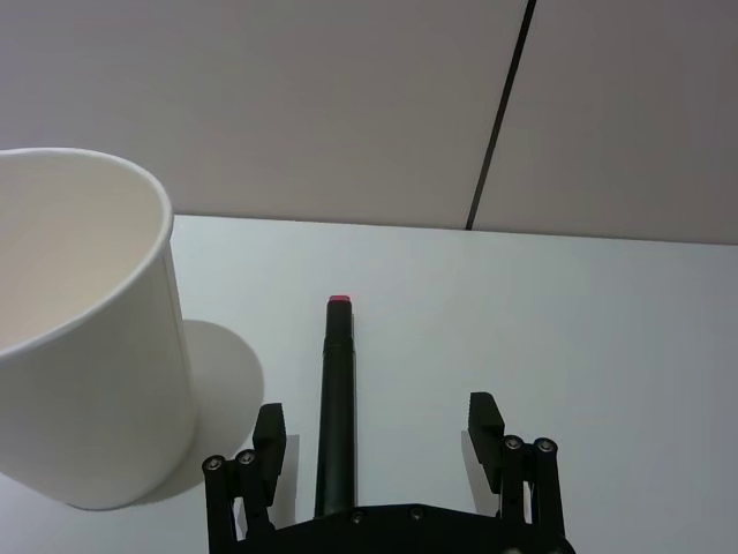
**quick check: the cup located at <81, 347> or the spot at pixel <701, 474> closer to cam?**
The cup located at <81, 347>

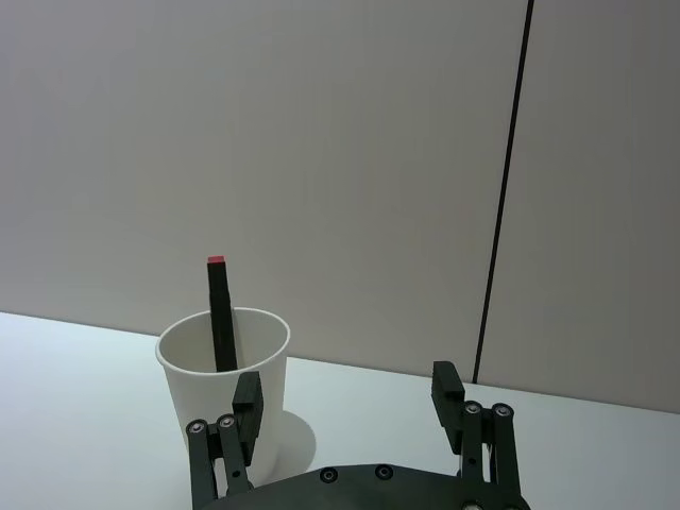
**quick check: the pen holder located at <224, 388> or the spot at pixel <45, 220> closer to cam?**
The pen holder located at <224, 388>

